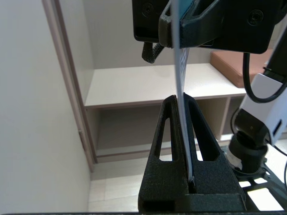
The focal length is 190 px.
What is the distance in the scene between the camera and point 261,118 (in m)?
0.363

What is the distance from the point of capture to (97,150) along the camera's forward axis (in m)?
1.178

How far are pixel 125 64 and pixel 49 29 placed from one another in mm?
735

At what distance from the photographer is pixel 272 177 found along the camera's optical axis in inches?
17.14

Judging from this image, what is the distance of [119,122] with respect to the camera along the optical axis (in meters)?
1.448

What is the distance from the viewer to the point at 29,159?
1.548 feet

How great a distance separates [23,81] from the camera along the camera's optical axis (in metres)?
0.482

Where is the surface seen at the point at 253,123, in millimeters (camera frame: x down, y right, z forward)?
(32, 224, 376)

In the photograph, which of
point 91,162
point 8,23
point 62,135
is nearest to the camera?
point 8,23

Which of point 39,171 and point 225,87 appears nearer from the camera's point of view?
point 39,171

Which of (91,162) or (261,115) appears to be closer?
(261,115)

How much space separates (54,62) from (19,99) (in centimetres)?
27.7

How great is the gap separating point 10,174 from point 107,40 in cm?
105.1

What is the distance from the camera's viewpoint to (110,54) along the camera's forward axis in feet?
4.366

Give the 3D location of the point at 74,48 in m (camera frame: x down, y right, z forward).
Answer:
(-0.250, -0.291, 0.858)

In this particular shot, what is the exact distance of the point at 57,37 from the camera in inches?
27.91

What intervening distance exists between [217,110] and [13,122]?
108.3cm
